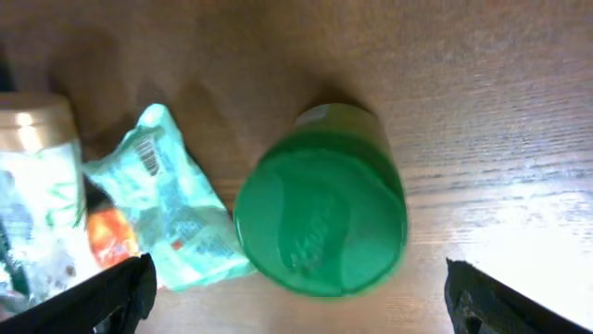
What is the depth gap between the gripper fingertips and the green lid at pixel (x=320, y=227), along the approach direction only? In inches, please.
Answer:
0.6 in
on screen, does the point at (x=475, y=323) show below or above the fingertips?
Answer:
below
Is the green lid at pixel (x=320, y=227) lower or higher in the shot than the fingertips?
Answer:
higher
